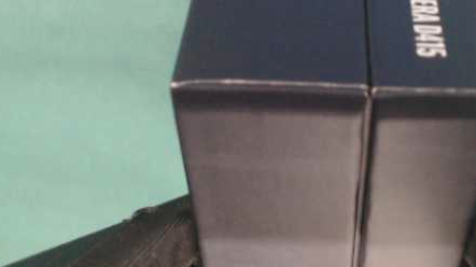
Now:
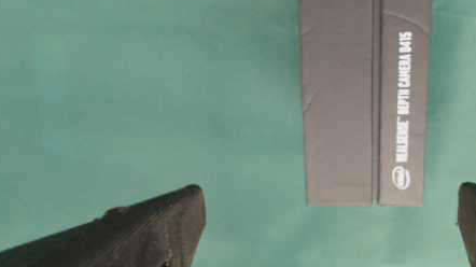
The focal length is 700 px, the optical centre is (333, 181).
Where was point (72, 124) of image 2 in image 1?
out of view
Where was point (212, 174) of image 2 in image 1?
hidden
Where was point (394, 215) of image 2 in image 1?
out of view
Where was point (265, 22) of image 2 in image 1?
hidden
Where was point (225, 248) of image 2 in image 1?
out of view
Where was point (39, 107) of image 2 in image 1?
out of view
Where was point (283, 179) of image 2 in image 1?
out of view
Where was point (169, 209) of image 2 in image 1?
on the gripper
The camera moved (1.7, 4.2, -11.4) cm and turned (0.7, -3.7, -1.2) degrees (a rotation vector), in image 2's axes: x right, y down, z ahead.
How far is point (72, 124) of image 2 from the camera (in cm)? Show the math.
Same point in image 1: out of view, so can't triangulate
Depth by eye ≈ 41.3 cm
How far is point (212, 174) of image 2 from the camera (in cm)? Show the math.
Same point in image 1: hidden, so can't triangulate
Depth by eye ≈ 42.0 cm
